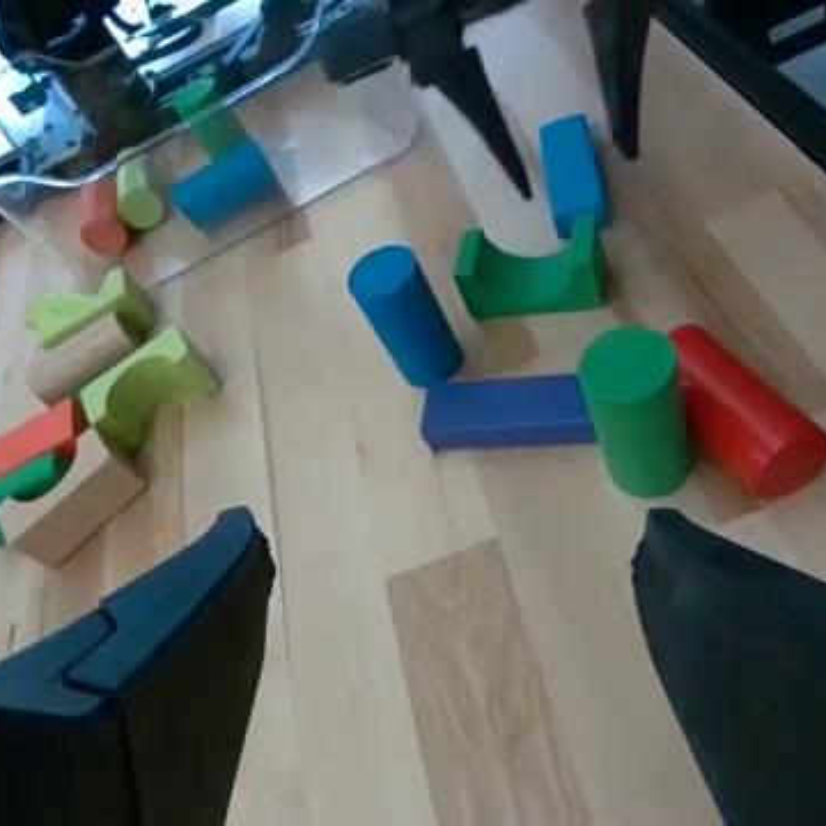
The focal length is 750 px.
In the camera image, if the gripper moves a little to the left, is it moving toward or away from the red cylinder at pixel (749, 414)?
away from
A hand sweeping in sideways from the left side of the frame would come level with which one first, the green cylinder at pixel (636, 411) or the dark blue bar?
the dark blue bar
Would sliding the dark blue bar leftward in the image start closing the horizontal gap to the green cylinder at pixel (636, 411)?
no
